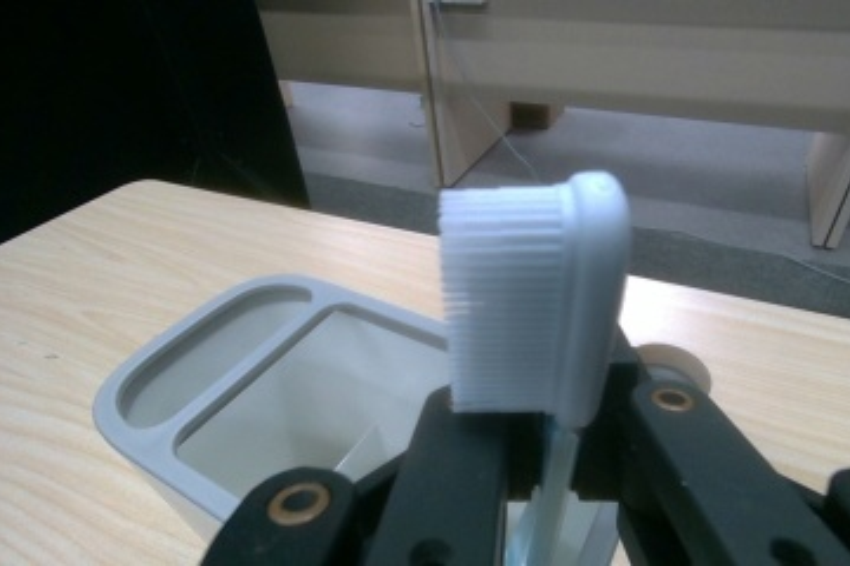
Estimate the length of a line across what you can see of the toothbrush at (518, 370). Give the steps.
True size ≈ 2.0 cm
Edges: (452, 374), (605, 366)
Size in the image = √((605 - 452)² + (374 - 366)²) = 153 px
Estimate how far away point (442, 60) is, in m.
1.60
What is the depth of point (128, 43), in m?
1.14
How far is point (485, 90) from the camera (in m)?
1.60
